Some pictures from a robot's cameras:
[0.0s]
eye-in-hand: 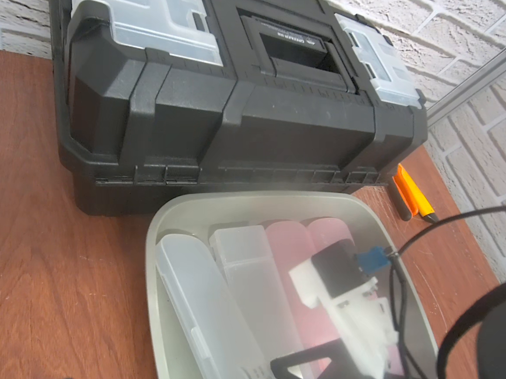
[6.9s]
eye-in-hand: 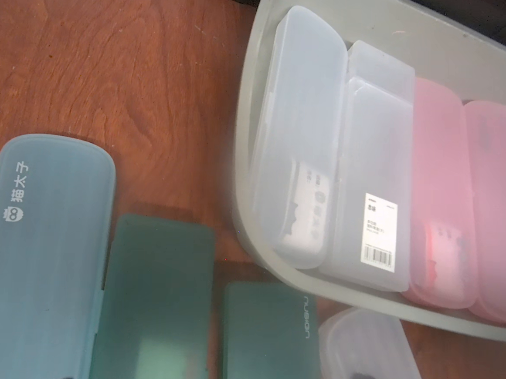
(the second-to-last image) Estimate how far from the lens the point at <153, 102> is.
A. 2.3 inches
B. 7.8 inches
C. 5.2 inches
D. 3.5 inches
B. 7.8 inches
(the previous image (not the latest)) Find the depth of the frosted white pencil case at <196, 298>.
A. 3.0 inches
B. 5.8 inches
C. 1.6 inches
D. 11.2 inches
D. 11.2 inches
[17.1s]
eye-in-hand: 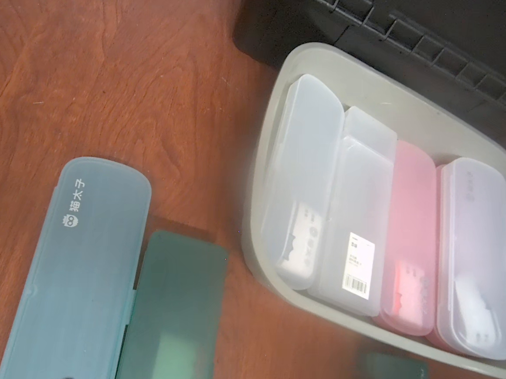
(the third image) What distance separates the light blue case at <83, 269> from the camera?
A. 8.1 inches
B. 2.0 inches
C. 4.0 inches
A. 8.1 inches
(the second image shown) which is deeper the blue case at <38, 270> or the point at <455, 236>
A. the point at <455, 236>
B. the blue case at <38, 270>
A. the point at <455, 236>
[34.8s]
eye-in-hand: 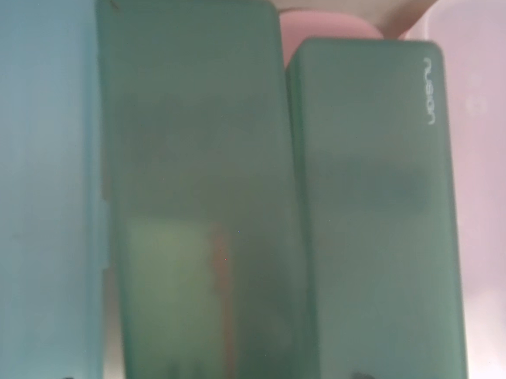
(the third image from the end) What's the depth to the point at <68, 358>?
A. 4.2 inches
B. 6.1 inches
B. 6.1 inches
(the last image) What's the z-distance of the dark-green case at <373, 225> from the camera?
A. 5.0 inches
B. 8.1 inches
A. 5.0 inches
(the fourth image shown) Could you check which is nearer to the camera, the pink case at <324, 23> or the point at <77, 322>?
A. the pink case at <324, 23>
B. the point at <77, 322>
B. the point at <77, 322>
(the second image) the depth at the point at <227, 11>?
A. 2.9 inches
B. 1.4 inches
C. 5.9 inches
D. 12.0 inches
D. 12.0 inches
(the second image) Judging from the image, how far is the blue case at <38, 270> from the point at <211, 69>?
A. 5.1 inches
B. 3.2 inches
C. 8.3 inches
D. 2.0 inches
C. 8.3 inches
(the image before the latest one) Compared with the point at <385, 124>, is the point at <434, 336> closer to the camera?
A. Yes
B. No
A. Yes
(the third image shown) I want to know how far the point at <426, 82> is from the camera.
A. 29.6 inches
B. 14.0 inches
B. 14.0 inches
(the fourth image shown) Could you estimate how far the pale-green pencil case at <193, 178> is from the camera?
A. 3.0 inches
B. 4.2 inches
B. 4.2 inches
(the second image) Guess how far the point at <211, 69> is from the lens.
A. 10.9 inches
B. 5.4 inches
A. 10.9 inches
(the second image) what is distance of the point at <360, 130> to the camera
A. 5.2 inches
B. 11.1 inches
B. 11.1 inches
